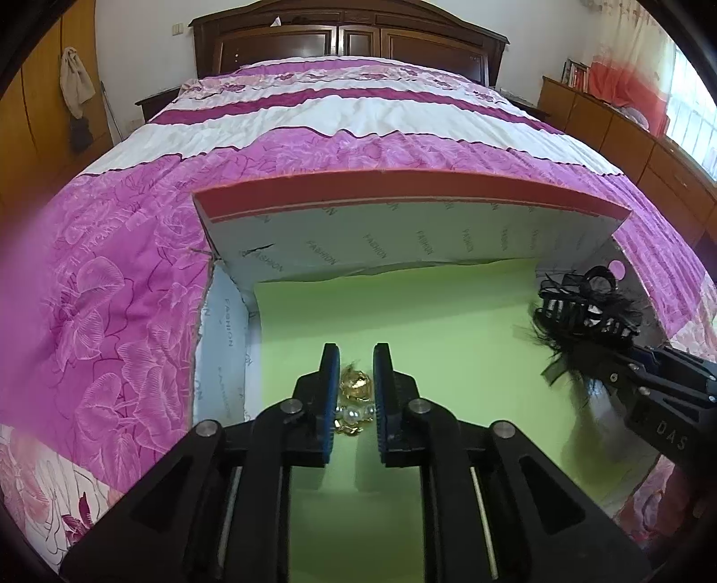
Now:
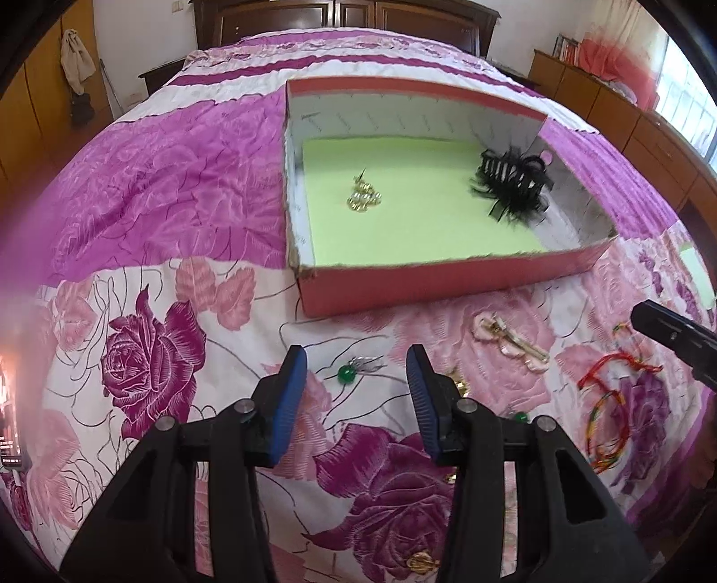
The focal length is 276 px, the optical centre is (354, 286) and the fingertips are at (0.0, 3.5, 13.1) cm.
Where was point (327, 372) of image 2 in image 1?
out of view
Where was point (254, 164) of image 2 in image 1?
[191, 305]
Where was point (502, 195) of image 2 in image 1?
[567, 345]
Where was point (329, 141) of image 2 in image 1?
[300, 285]
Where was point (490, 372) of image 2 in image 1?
out of view
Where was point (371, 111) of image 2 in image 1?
[372, 230]
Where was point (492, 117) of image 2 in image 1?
[567, 223]
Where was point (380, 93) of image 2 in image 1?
[387, 202]
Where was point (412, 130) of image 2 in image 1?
[445, 254]
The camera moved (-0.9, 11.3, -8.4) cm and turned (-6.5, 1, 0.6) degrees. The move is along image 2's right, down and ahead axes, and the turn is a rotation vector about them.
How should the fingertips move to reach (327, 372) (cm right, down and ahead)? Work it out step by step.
Same point in image 1: out of view, so can't triangulate
Estimated depth: about 13.7 cm
Right of the camera = (x - centre x) * depth / focal length = (327 - 354) * 13.7 / 276 = -1.3 cm
Down from the camera = (y - centre y) * depth / focal length = (372 - 286) * 13.7 / 276 = 4.3 cm
From the fingertips = (right, down, depth) - fingertips = (-1.3, 4.3, 13.7) - (0.0, 3.5, 13.1) = (-1.3, 0.8, 0.6) cm
Is that point where the fingertips would close? maybe
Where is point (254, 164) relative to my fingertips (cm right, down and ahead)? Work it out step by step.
Same point in image 1: (191, 305)
Lens distortion: too large to triangulate
Estimated depth: about 23.7 cm
Right of the camera: about -9.8 cm
Down from the camera: about -11.9 cm
From the fingertips = (right, down, depth) - fingertips = (-9.8, -11.9, 23.7) - (0.0, 3.5, 13.1) = (-9.8, -15.4, 10.6) cm
Is that point where the fingertips would close? no
